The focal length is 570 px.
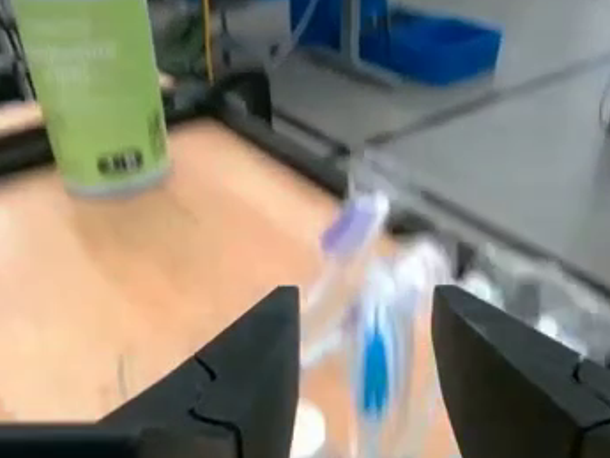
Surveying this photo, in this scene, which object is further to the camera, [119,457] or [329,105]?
[329,105]

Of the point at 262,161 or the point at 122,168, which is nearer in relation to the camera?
the point at 122,168

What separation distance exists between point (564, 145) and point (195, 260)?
2.365m

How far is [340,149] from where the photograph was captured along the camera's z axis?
2.442m

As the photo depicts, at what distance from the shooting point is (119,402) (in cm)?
33.9

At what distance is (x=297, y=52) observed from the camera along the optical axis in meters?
3.457

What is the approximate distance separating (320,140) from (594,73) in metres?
1.743

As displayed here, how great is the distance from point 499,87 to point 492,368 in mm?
3183

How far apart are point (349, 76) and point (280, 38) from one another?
1.882ft

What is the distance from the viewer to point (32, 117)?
25.07 inches

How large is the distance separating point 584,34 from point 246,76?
12.252 ft

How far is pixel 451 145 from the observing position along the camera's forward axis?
245.9cm

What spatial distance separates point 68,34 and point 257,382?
0.444 metres

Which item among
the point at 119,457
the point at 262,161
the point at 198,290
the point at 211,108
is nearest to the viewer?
the point at 119,457

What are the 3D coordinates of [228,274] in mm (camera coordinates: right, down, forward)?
(-57, 34, 434)

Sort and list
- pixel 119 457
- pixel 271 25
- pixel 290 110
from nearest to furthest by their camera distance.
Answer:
pixel 119 457
pixel 290 110
pixel 271 25

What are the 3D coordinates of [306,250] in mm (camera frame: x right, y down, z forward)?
(1, 17, 459)

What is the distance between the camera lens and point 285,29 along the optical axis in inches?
135.59

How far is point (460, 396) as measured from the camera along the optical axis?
0.091m

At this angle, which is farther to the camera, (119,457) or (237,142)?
(237,142)

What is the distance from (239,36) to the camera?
11.401 feet

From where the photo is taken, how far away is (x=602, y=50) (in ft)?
11.243

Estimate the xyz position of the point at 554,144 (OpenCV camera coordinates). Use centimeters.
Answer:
(108.6, -37.1, 246.1)
